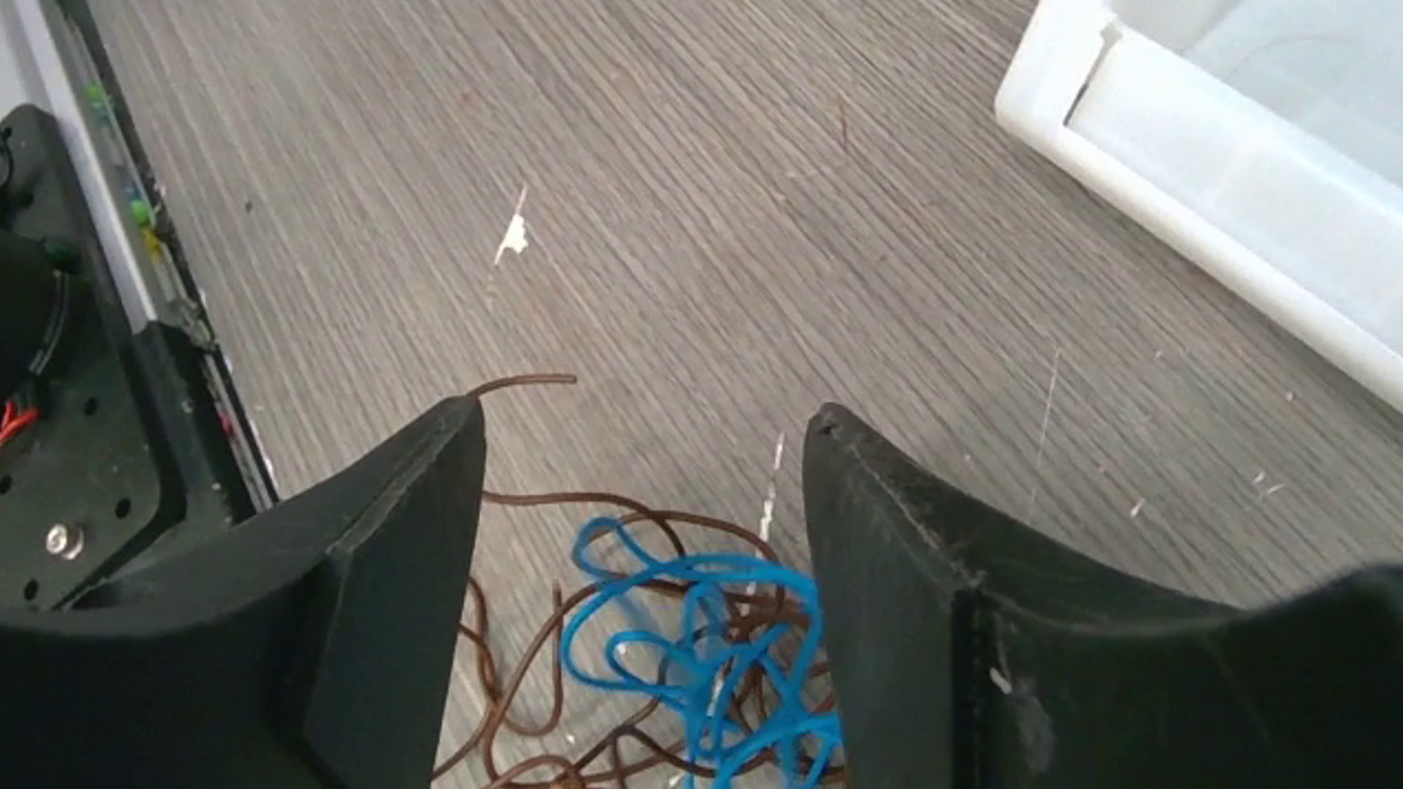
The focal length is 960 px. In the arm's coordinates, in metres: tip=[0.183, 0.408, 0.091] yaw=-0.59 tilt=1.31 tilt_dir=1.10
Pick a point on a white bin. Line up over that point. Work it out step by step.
White bin: at (1309, 74)
Spot straight below the gripper: (769, 513)
Offset right in the picture ~ 0.122 m
Offset up in the picture ~ 0.080 m
Picture right, in the arm's axes = (cos(yaw), sin(yaw)) = (cos(-0.59), sin(-0.59)) = (0.831, -0.556)
Picture up, in the arm's axes = (-sin(yaw), cos(yaw)) = (0.556, 0.831)
Move = offset right * picture right + offset up * picture up = 0.122 * (0.831, -0.556) + 0.080 * (0.556, 0.831) = (0.146, -0.001) m
Goal = tip + move = (0.183, 0.408) + (0.146, -0.001) = (0.329, 0.407) m
Length of the move = sqrt(0.146**2 + (-0.001)**2) = 0.146 m
Already lined up (within 0.02 m)? 0.146 >= 0.02, so no
